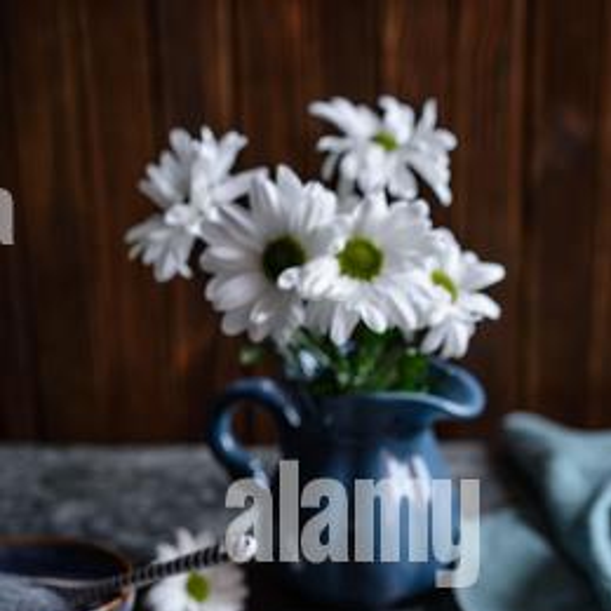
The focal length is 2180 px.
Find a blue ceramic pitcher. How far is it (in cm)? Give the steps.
Location: (353, 459)
Edge pixels: (292, 384), (419, 593)
Apparent size = √((419 - 292)² + (593 - 384)²) = 245 px
Real size ≈ 12.3 cm
Distance = focal length · real size / apparent size = 2180 · 12.3 / 245 = 109.4 cm
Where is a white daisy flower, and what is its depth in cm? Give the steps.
Location: (269, 254)
Edge pixels: (231, 332), (299, 179)
Apparent size = √((299 - 231)² + (332 - 179)²) = 167 px
Real size ≈ 7.8 cm
Distance = focal length · real size / apparent size = 2180 · 7.8 / 167 = 101.8 cm
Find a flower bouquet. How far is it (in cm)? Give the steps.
Location: (325, 247)
Edge pixels: (142, 182), (494, 309)
Apparent size = √((494 - 142)² + (309 - 182)²) = 374 px
Real size ≈ 17.6 cm
Distance = focal length · real size / apparent size = 2180 · 17.6 / 374 = 102.6 cm
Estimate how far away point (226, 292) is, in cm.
101.9
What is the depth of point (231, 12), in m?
1.296
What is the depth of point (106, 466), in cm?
136.1
